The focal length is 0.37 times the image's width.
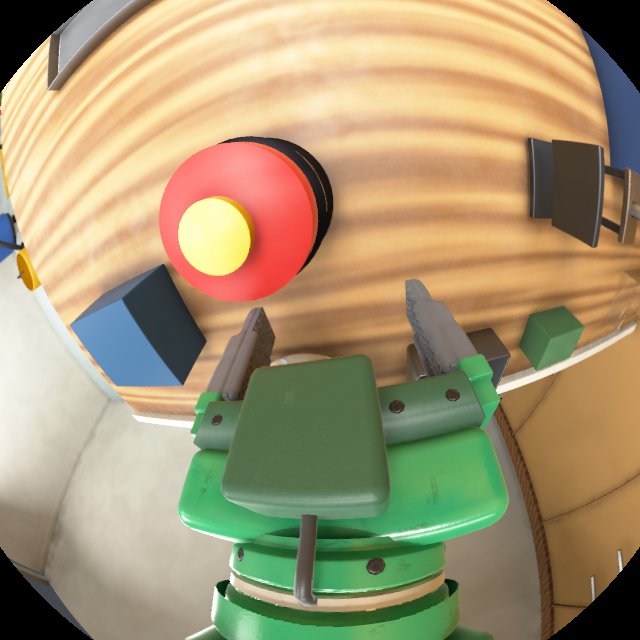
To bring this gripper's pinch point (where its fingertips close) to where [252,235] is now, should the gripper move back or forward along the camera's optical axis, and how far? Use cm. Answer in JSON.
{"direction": "back", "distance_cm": 5.3}

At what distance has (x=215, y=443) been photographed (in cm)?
6.6

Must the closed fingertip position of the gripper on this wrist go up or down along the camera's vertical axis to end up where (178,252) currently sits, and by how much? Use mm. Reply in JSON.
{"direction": "up", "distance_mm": 33}

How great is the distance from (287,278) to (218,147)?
0.275 ft

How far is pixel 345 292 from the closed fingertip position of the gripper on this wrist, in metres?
0.092

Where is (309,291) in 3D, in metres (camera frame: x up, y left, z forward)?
(0.030, 0.011, 0.246)

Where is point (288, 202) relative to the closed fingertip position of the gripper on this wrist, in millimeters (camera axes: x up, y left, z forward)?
(51, 26, -52)

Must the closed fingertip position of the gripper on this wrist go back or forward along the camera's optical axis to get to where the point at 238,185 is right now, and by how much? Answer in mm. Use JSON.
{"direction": "back", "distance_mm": 61}

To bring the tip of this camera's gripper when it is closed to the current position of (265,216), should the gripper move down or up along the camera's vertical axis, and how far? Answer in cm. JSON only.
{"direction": "up", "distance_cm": 4.4}

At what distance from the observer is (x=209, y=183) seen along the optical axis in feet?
0.312

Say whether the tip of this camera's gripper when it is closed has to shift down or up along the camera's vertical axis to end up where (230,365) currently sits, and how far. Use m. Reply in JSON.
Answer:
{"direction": "down", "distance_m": 0.029}

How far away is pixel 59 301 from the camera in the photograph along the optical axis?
0.264 meters

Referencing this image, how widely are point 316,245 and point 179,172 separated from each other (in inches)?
3.85

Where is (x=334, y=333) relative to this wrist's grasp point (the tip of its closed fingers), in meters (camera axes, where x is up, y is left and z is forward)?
(-0.022, -0.007, 0.120)

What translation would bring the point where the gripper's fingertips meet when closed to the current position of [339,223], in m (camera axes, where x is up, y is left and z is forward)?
(0.082, -0.007, 0.045)

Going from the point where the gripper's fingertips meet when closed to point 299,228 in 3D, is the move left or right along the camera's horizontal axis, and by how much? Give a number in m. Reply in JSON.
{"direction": "left", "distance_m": 0.021}

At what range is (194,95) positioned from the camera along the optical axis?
0.124m

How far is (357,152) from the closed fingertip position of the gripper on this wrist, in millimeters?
137

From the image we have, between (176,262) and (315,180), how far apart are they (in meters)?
0.099

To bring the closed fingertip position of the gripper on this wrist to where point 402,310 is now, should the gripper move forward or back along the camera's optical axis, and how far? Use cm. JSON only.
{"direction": "forward", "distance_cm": 9.8}
